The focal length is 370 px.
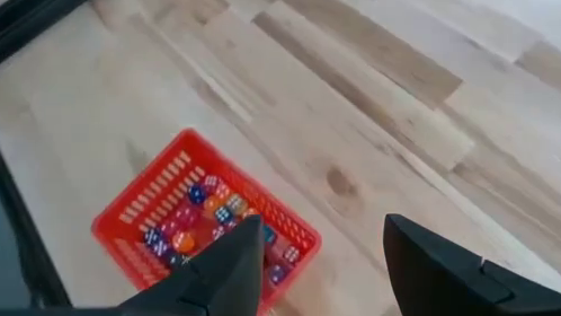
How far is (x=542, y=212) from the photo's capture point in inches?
10.87

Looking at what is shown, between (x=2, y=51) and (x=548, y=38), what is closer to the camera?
(x=548, y=38)

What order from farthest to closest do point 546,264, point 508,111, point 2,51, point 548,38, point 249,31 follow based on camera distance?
point 2,51 → point 249,31 → point 548,38 → point 508,111 → point 546,264

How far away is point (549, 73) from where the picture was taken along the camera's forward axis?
0.323 m

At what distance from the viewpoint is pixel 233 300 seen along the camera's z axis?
0.072m

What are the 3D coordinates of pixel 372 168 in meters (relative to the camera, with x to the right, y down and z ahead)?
(0.082, 0.010, 0.325)

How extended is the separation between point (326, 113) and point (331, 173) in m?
0.064

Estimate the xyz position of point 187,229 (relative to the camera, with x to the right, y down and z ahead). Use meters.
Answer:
(-0.083, 0.064, 0.330)

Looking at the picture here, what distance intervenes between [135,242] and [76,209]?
10.1 cm

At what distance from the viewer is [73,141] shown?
0.420m

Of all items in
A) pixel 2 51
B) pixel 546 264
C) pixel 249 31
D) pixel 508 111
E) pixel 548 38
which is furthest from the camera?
pixel 2 51

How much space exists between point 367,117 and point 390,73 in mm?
55

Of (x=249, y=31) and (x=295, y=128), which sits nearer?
(x=295, y=128)

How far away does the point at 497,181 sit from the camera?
11.59 inches

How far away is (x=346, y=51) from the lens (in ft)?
1.268

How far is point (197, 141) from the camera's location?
312mm

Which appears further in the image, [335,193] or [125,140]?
[125,140]

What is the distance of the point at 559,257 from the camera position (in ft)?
0.855

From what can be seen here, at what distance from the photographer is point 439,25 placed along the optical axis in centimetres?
37.3

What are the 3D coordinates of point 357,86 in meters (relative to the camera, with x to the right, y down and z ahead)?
(0.078, -0.071, 0.365)

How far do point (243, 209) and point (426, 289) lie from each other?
9.90 inches

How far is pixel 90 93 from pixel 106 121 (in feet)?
0.179

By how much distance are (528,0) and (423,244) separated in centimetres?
39.8
